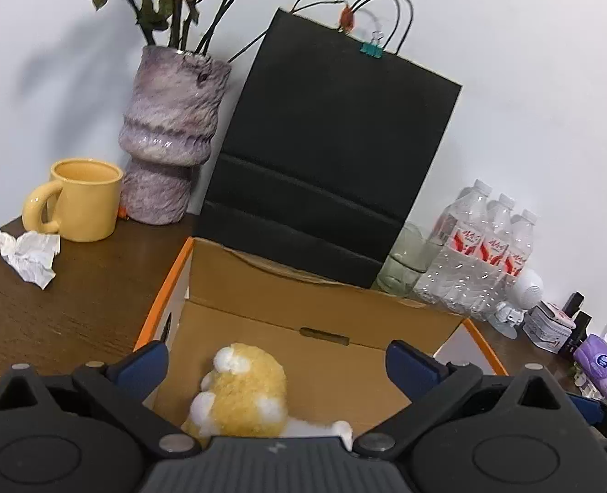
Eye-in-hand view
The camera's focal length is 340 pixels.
A straight line from the yellow mug located at (83, 200) to the spot at pixel (288, 18) would be 0.320 metres long.
Seen from the camera, the spot at pixel (475, 282) lies further off than the spot at pixel (240, 13) by about 0.131 metres.
The z-distance from the camera to the yellow mug located at (83, 200) is 0.321 metres.
As the crow flies, the spot at pixel (240, 13) to the spot at pixel (249, 289) is 0.408 metres.
The distance from the camera to the spot at pixel (388, 33) is 0.441 metres.
The spot at pixel (563, 295) is at a depth of 0.635 metres.
Out of the spot at pixel (249, 289) and the spot at pixel (452, 181), closest to the camera is the spot at pixel (249, 289).
